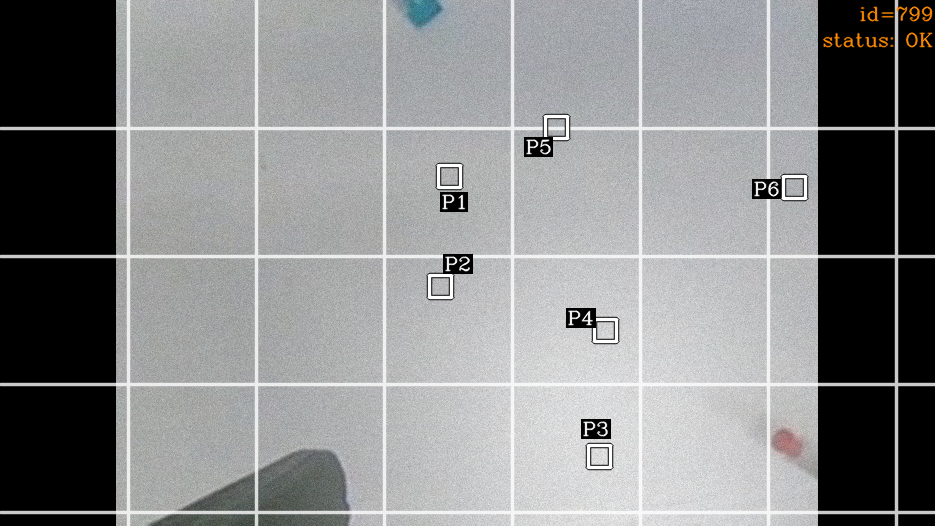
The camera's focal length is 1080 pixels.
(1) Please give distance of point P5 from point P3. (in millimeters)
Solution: About 104 mm
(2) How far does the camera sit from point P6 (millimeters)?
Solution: About 353 mm
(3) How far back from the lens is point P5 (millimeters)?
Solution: About 328 mm
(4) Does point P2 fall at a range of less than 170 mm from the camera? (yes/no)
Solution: No
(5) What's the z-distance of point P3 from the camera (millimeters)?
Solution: About 342 mm
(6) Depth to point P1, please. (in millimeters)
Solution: About 321 mm
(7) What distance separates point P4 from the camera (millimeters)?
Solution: About 338 mm
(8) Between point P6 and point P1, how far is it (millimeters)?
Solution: About 118 mm
